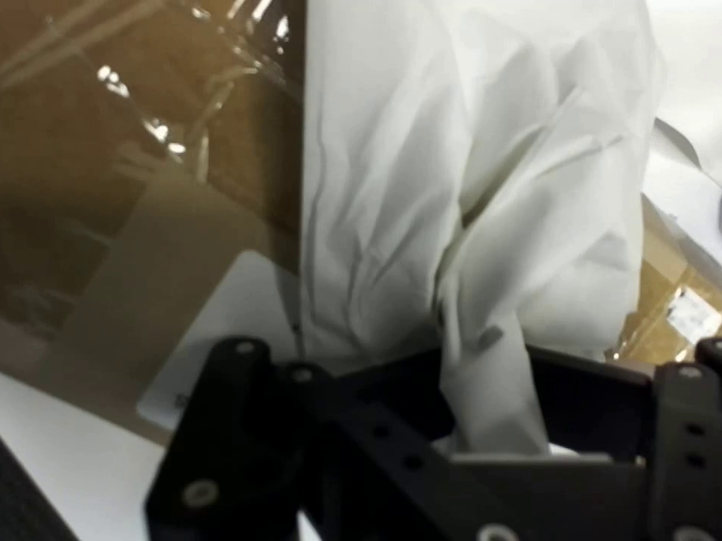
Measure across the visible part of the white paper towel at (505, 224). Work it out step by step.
Physical size ≈ 8.2 cm
Opposite edges: (303, 220), (641, 227)
Size in the image = √((641 − 303)² + (227 − 220)²) = 338 px
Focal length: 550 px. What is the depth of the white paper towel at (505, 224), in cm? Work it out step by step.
Depth = focal length × physical size / size in the image = 550 × 8.2 / 338 = 13.3 cm
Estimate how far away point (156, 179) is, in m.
0.124
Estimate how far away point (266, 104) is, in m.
0.124
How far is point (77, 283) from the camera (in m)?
0.127
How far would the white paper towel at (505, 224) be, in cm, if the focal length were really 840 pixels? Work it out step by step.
Depth = focal length × physical size / size in the image = 840 × 8.2 / 338 = 20.4 cm
